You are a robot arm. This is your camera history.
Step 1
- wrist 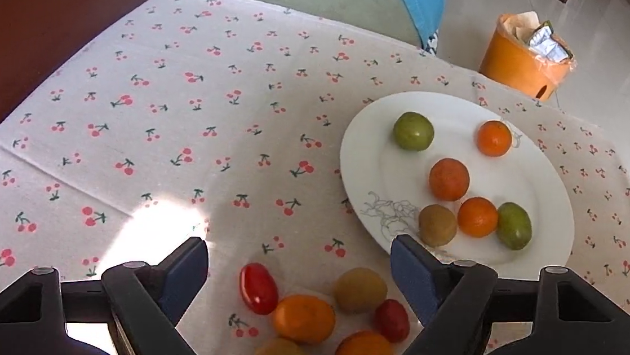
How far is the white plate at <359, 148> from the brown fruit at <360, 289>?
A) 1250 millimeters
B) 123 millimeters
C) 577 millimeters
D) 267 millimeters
B) 123 millimeters
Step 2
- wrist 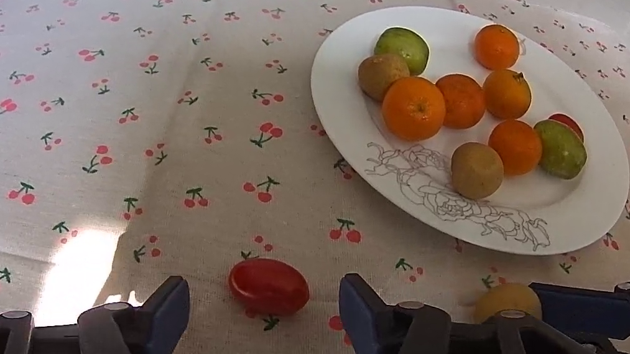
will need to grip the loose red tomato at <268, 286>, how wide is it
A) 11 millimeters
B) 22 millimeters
B) 22 millimeters
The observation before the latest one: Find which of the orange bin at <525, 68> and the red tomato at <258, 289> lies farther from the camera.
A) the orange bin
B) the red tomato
A) the orange bin
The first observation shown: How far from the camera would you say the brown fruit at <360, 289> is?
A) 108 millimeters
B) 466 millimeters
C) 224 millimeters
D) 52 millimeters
C) 224 millimeters
